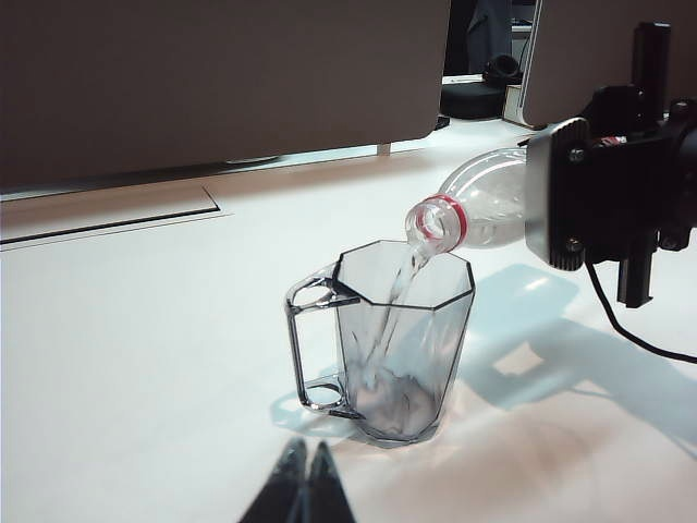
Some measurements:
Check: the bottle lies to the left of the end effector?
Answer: nope
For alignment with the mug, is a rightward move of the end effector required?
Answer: yep
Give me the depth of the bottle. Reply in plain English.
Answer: 287 mm, roughly.
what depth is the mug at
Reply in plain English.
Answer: The camera is 254 mm from the mug.
